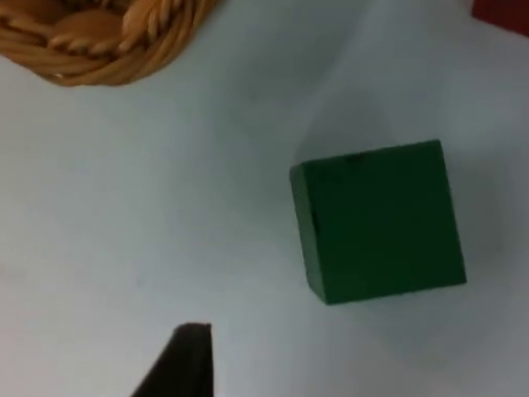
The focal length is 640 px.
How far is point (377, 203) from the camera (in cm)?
21.9
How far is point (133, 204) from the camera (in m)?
0.263
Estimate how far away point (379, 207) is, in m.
0.219
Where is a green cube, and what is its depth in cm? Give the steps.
Position in the image: (379, 220)
Edges: (365, 151), (389, 295)
Apparent size = √((389 - 365)² + (295 - 151)²) = 146 px
True size ≈ 5.0 cm
Distance from the camera = focal length · true size / apparent size = 640 · 5.0 / 146 = 21.9 cm
